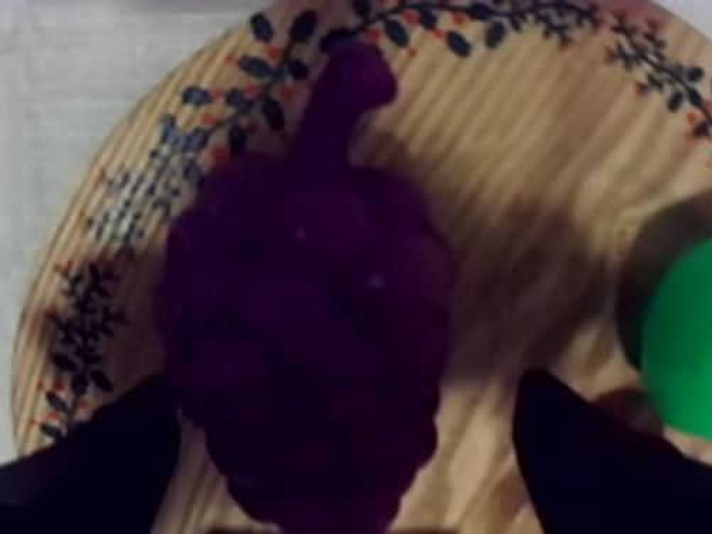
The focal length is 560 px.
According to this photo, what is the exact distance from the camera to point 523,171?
0.142 m

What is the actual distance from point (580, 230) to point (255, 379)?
102 millimetres

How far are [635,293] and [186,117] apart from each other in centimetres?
13.8

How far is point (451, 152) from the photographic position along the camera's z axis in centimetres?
13.8

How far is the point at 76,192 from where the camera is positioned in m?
0.124

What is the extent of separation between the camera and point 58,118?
5.07 inches

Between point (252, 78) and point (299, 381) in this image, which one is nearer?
point (299, 381)

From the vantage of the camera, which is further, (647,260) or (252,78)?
(647,260)

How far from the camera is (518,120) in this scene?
0.137 m

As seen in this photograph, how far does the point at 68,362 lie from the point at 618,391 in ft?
0.551

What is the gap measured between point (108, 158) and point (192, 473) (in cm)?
9.3

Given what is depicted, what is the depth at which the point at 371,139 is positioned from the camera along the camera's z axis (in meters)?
0.134

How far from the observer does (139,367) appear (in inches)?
5.47

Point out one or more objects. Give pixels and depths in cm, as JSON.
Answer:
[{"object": "grapes", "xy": [303, 327], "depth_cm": 9.5}]

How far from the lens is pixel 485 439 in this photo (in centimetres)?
16.4

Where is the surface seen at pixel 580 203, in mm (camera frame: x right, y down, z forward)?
(63, -18, 146)

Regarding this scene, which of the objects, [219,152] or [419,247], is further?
[219,152]

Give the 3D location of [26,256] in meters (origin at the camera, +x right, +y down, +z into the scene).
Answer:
(-0.094, -0.003, 0.137)
